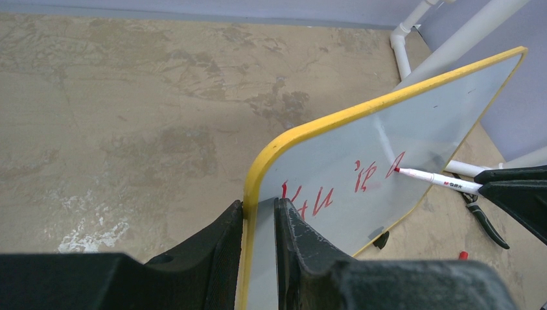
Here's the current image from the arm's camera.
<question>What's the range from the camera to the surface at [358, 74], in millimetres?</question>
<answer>The distance from the camera to the surface at [358, 74] is 610 millimetres.</answer>
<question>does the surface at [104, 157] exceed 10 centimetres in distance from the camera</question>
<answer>Yes.</answer>
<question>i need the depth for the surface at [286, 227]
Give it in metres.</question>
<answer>Measured from the camera, the surface at [286, 227] is 0.100 metres away.</answer>
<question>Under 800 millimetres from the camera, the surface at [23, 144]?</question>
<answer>Yes.</answer>
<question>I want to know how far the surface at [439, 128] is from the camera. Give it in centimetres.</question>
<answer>Measured from the camera, the surface at [439, 128] is 25.6 centimetres away.</answer>
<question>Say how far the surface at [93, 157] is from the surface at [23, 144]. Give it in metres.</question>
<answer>Going straight from the surface at [93, 157] to the surface at [23, 144] covers 0.071 metres.</answer>
